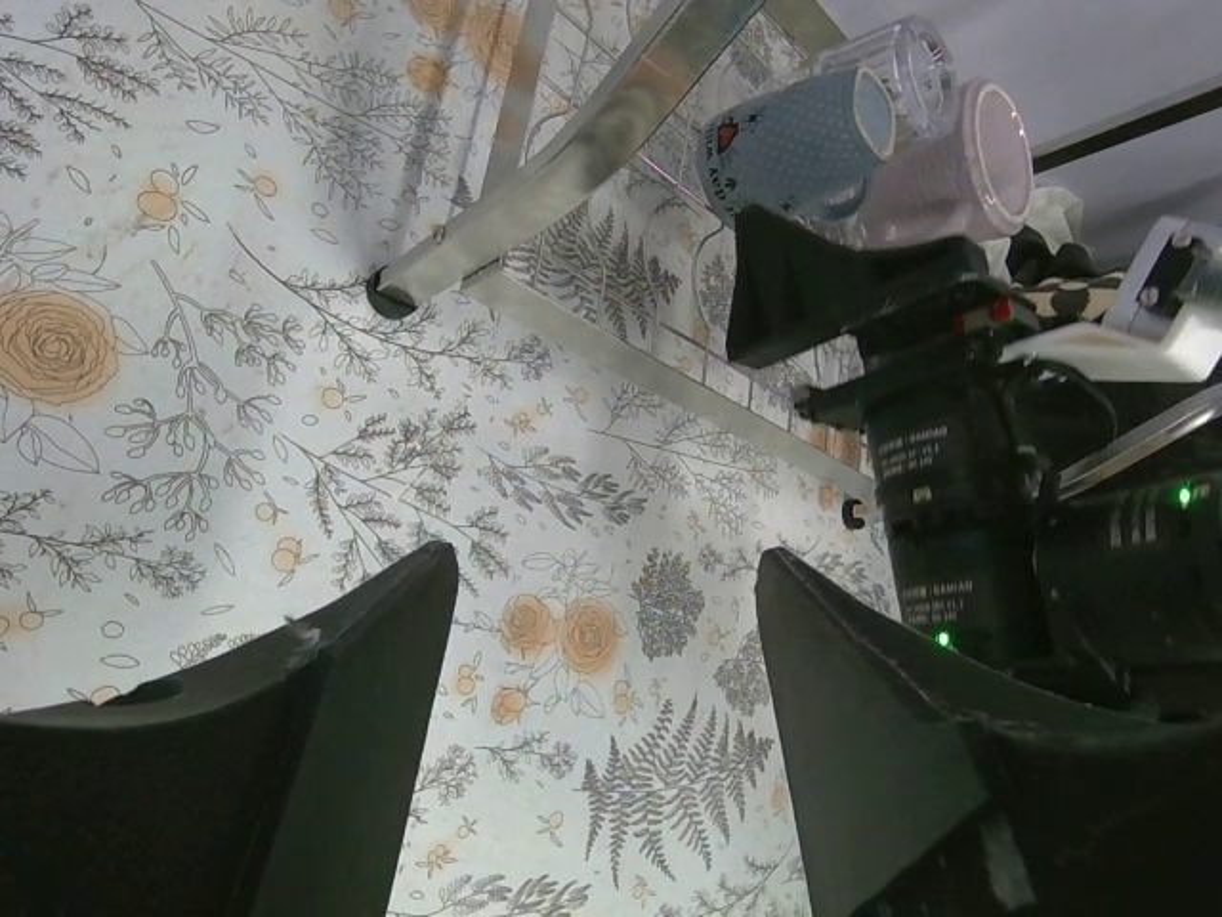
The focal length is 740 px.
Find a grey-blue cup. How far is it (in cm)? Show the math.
Location: (799, 148)
Edge pixels: (701, 178), (893, 130)
Span in the image = sqrt((893 - 701)^2 + (178 - 130)^2) = 198 px
Real span ≈ 10.0 cm
Distance from the camera = focal length * real span / span in the image = 740 * 10.0 / 198 = 37.4 cm
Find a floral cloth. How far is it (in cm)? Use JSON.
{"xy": [231, 444], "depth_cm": 28.3}
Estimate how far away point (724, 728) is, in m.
0.450
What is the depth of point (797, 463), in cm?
51.4
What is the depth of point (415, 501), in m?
0.331
